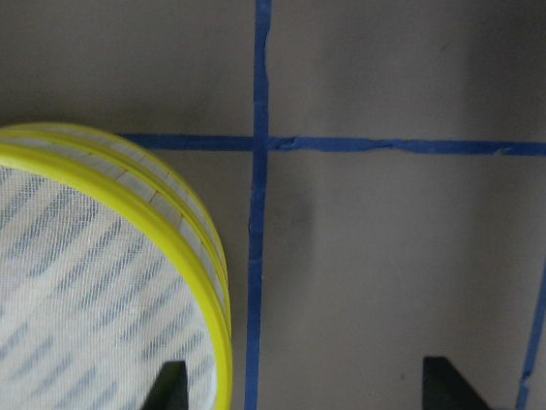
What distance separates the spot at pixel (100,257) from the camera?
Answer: 217 mm
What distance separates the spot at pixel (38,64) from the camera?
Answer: 273 mm
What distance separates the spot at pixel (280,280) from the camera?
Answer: 329 mm
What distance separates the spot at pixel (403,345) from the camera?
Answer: 357 mm
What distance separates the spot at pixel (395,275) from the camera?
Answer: 341 mm
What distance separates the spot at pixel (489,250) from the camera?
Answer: 348 mm
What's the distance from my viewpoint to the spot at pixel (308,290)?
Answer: 334 mm
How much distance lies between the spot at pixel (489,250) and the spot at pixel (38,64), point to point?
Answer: 340 mm
